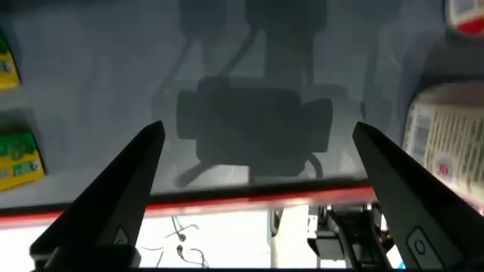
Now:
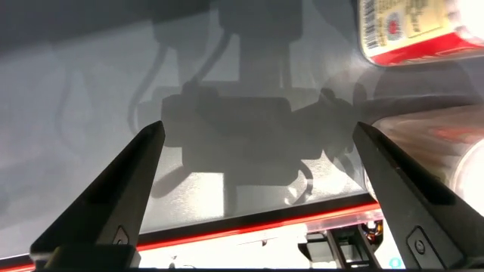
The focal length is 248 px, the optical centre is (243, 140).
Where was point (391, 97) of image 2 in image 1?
[462, 70]
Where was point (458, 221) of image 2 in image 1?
on the gripper
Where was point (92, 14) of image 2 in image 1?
out of view
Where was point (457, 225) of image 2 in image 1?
on the gripper
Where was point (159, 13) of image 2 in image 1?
out of view
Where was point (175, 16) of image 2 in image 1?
out of view
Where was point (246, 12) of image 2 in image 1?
out of view
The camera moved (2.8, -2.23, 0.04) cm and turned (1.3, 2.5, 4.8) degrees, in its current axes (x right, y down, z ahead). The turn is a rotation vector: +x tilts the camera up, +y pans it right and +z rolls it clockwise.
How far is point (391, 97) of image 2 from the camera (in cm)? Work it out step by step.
Match in image 1: (462, 70)
Lens distortion: small
Corrected for the turn = (462, 70) rotated by (-1.3, -2.5, -4.8) degrees = (436, 62)
Parallax in x = 436 - 391 = 45 px
Pixels from centre = 436 - 243 = 193 px
Depth = (focal length × move right - pixels from centre × move ahead) / parallax = (248 × 2.8 - 193 × 0.04) / 45 = (694.4 - 7.72) / 45 = 686.68 / 45 = 15.3 cm
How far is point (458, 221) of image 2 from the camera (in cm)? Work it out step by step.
Match in image 1: it moves with the camera, so can't triangulate
Depth by eye ≈ 7.3 cm
